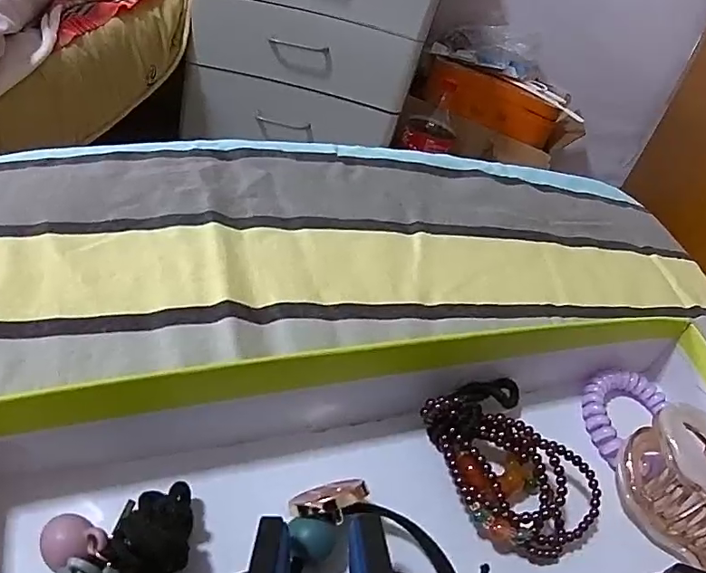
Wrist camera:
The depth at the spot at pixel (372, 354) is 14.5 cm.
Along the camera's viewing axis, the spot at pixel (88, 31) is 66.3 cm out.
Looking through the camera, the spot at pixel (130, 287) is about 18.1 cm away.
From the viewpoint of this photo, the spot at pixel (52, 282) is 17.3 cm away.
The distance of the spot at pixel (52, 282) from the spot at pixel (88, 31) is about 66.5 cm.
Relative to the camera, the spot at pixel (259, 397) sits at a depth of 13.6 cm.
From the lens, the spot at pixel (478, 68) is about 110.7 cm away.
From the lens, the spot at pixel (516, 182) is about 32.0 cm away.
